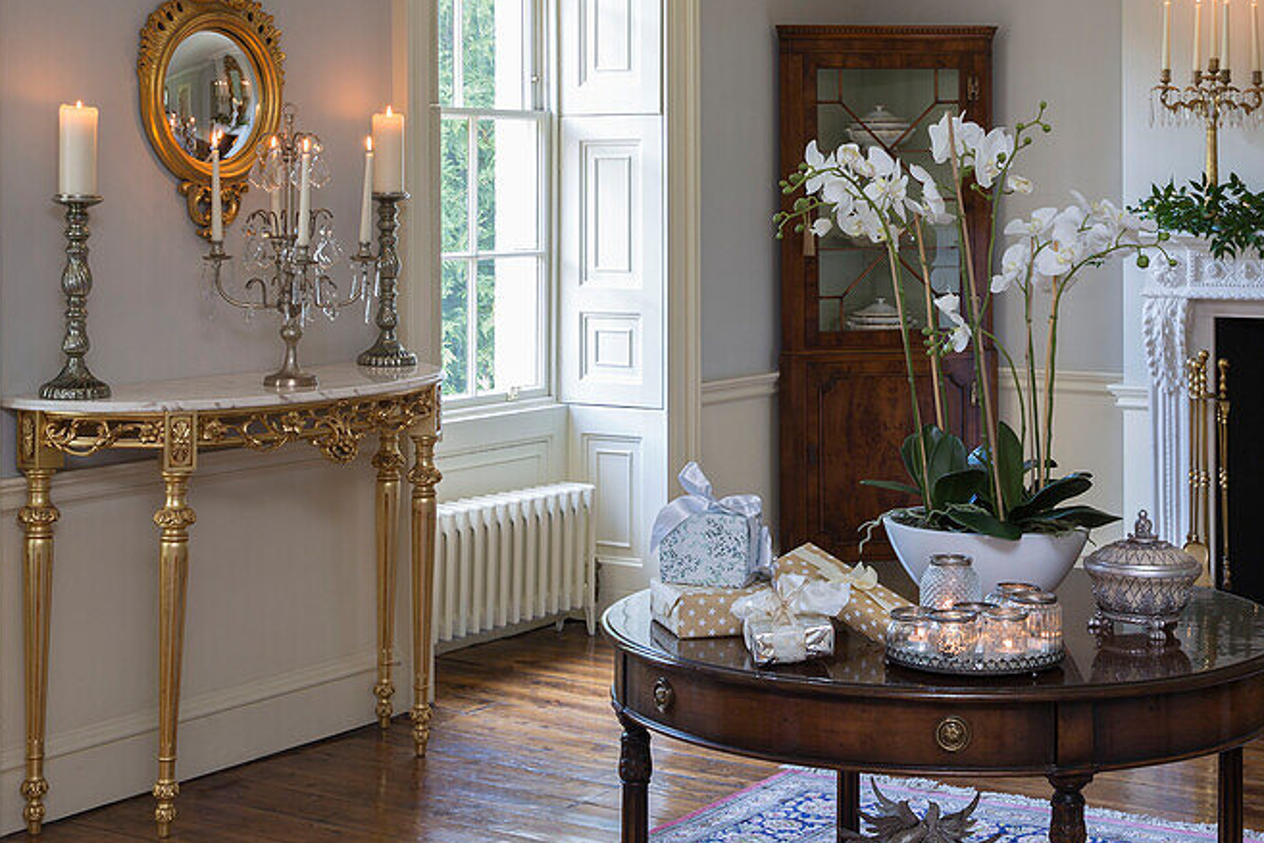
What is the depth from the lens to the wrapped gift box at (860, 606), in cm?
315.2
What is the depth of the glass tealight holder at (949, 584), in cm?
304.1
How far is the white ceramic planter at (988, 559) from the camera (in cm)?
329.5
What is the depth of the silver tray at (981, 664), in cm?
292.6
